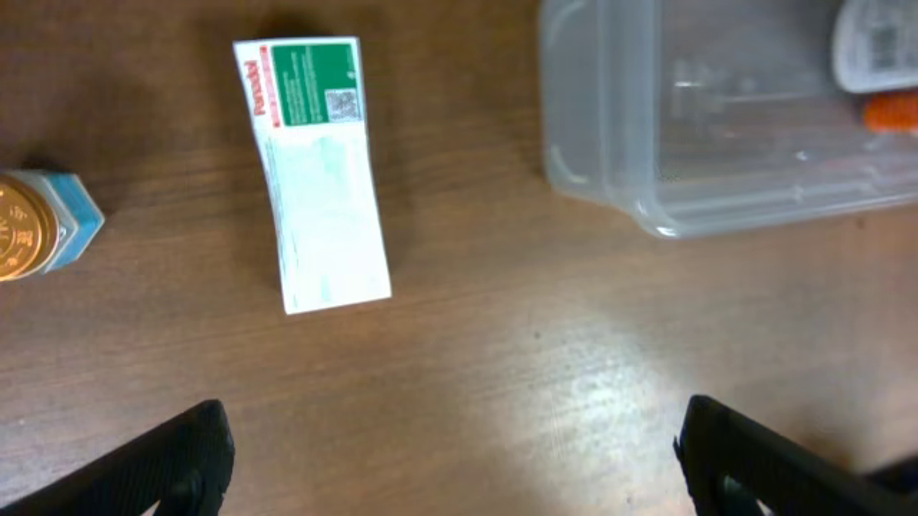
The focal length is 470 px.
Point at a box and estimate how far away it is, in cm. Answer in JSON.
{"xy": [317, 178], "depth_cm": 20.7}
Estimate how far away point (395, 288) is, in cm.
26.1
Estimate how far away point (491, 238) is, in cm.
27.2
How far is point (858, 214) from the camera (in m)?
0.36
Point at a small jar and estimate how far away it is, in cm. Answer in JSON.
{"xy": [36, 237], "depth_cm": 16.5}
